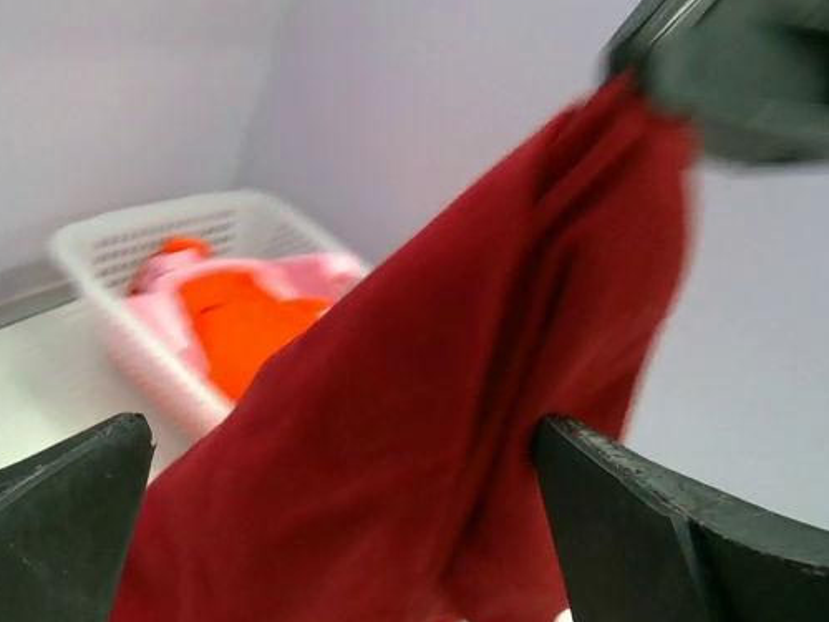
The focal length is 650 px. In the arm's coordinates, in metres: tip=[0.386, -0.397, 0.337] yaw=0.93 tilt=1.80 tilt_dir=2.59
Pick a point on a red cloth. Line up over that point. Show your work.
Red cloth: pixel (357, 511)
Spot straight below the gripper: (339, 424)
Error right in the image ≈ 0.011 m
Error up in the image ≈ -0.009 m
Image right, in the arm's axes = (cos(yaw), sin(yaw)) = (cos(0.93), sin(0.93)) = (0.598, 0.802)
Image up, in the arm's axes = (-sin(yaw), cos(yaw)) = (-0.802, 0.598)
Move = error right · image right + error up · image up = 0.011 · (0.598, 0.802) + (-0.009) · (-0.802, 0.598) = (0.014, 0.003) m
Target = tip + move = (0.386, -0.397) + (0.014, 0.003) = (0.400, -0.394) m
Length of the move = √(0.014² + 0.003²) = 0.014 m
Lined up to begin with (within 0.02 m)? 0.014 < 0.02, so yes
